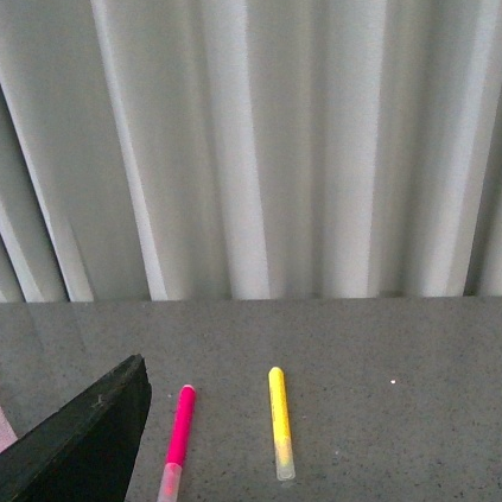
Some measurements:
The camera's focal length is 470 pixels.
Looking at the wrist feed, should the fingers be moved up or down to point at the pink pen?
down
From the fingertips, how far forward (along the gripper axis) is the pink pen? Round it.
about 23 centimetres
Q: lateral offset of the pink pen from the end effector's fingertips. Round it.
left by 12 centimetres
